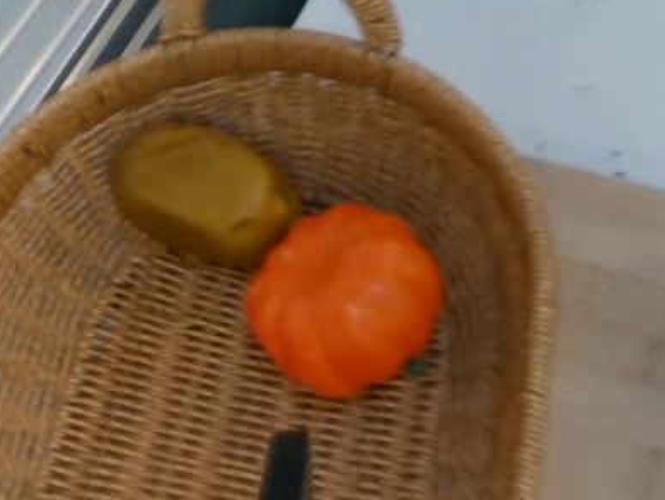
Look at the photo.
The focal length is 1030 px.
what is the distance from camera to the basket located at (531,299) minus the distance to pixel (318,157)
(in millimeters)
-112

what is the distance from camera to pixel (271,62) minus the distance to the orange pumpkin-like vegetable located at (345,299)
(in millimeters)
67

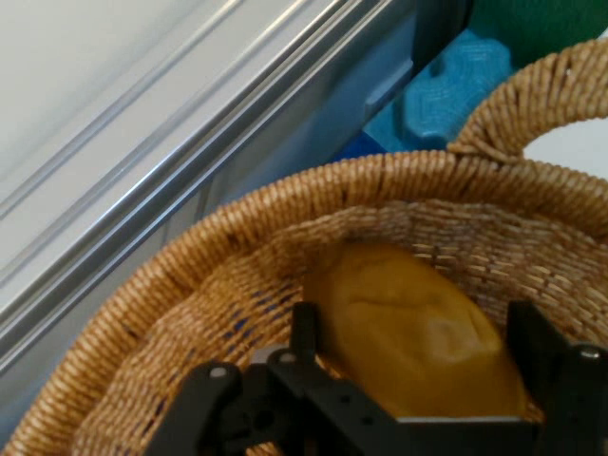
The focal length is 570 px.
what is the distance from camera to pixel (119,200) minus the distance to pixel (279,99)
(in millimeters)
-47

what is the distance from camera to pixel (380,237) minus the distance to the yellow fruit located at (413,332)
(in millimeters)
52

